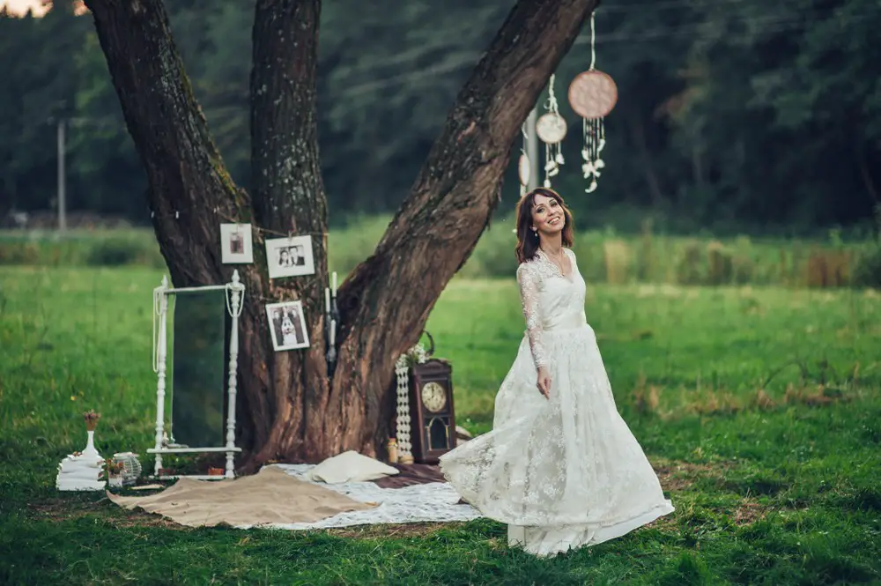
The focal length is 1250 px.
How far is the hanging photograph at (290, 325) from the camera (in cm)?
825.0
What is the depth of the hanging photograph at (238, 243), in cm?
824.2
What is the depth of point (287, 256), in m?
8.391
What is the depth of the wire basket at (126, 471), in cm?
792.2
